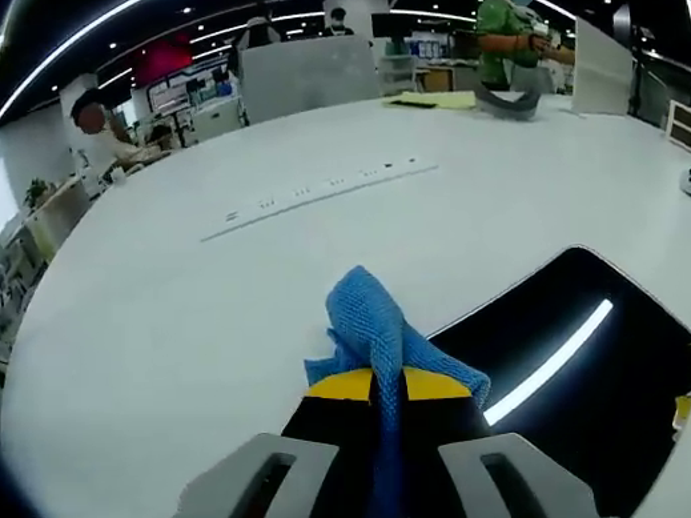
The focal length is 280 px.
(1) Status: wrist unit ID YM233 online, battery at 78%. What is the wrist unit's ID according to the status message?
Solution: It's YM233.
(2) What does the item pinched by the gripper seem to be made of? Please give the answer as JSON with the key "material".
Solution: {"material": "fabric"}
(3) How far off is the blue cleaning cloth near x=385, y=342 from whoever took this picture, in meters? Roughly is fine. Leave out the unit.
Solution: 0.11
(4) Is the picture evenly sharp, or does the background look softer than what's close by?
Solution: The image is a bit soft overall, and the people and furniture in the background look blurrier than the nearby things.
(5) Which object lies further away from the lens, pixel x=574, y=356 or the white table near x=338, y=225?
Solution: white table near x=338, y=225
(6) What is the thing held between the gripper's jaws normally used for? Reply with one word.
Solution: Cleaning
